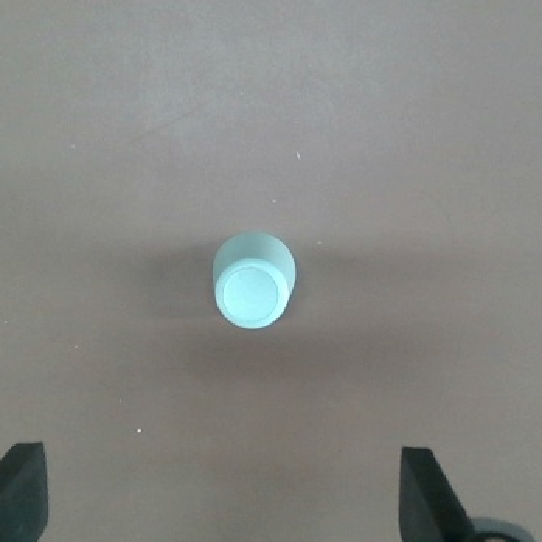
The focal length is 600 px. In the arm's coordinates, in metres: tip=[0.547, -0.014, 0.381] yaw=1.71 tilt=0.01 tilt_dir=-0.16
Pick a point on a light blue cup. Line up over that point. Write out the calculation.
Light blue cup: at (253, 263)
Spot straight below the gripper: (253, 271)
Gap right in the image: about 0.001 m
Gap up in the image: about 0.006 m
Image right, in the arm's axes = (cos(yaw), sin(yaw)) = (cos(1.71), sin(1.71)) = (-0.139, 0.990)
Image up, in the arm's axes = (-sin(yaw), cos(yaw)) = (-0.990, -0.139)
Move = gap right * image right + gap up * image up = 0.001 * (-0.139, 0.990) + 0.006 * (-0.990, -0.139) = (-0.006, 0.000) m
New position = tip + move = (0.547, -0.014) + (-0.006, 0.000) = (0.541, -0.014) m
Length of the move = sqrt((-0.006)^2 + 0.000^2) = 0.006 m
Lined up already (within 0.02 m)? 0.006 < 0.02, so yes
